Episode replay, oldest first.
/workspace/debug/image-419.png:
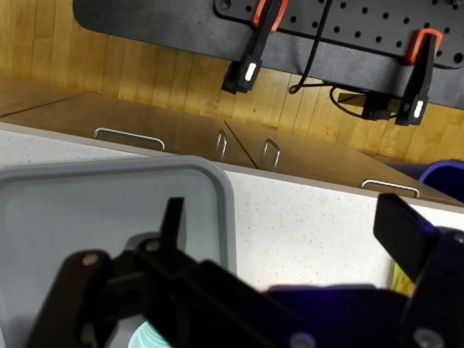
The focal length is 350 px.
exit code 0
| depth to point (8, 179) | 38.4 cm |
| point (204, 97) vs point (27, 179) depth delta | 83.4 cm |
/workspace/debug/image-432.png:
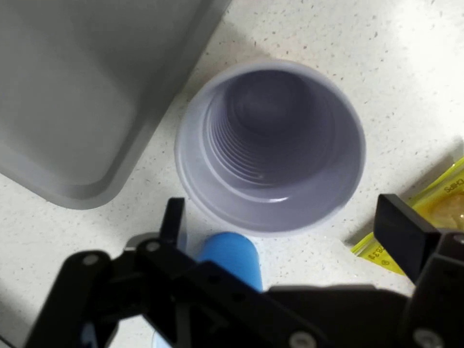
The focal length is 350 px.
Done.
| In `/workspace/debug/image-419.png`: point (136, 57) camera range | 115.8 cm |
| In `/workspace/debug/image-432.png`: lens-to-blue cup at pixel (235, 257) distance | 31.3 cm |
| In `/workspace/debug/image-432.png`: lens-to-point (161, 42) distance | 27.9 cm |
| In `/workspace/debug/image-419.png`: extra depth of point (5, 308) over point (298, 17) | 5.8 cm |
